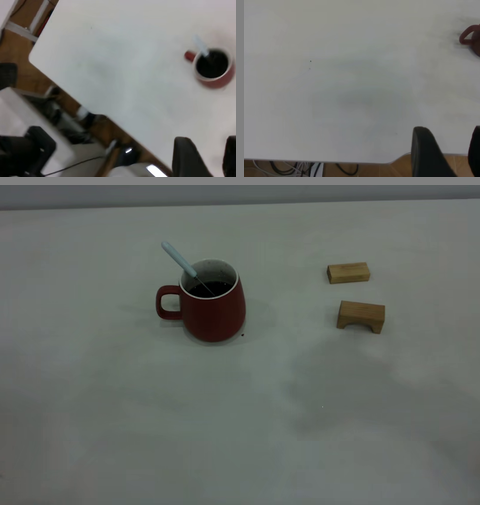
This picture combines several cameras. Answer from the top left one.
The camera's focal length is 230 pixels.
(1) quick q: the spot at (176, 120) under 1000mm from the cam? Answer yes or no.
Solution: Yes.
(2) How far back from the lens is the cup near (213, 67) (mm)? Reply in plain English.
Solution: The depth of the cup near (213, 67) is 541mm.
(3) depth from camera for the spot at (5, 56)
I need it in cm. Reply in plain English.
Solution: From the viewpoint of this photo, the spot at (5, 56) is 215.2cm away.
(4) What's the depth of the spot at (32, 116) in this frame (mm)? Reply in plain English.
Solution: The spot at (32, 116) lies at roughly 1222mm from the camera.
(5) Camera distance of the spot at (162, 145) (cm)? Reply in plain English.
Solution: From where the picture was taken, the spot at (162, 145) is about 61.6cm away.
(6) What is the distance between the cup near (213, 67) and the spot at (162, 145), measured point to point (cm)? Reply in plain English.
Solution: Measured point to point, the cup near (213, 67) and the spot at (162, 145) are 23.8cm apart.
